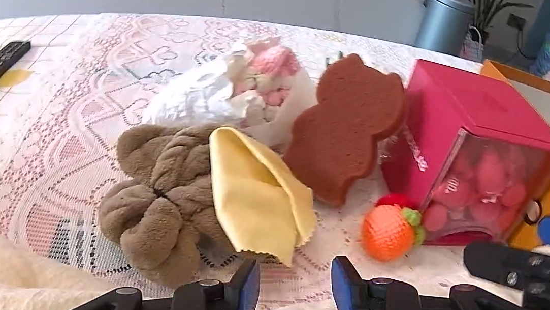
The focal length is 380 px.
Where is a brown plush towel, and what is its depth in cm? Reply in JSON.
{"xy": [160, 192], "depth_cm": 24.4}
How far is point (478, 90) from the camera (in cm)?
30.9
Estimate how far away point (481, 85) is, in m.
0.322
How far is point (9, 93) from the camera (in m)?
0.363
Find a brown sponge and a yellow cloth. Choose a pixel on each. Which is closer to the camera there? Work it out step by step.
Brown sponge: pixel (348, 131), depth ≈ 31.4 cm
Yellow cloth: pixel (257, 192), depth ≈ 24.6 cm
Comparison: 24.6 < 31.4
Closer to the camera: yellow cloth
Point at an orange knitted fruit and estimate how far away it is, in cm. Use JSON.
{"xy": [389, 233], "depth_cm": 28.0}
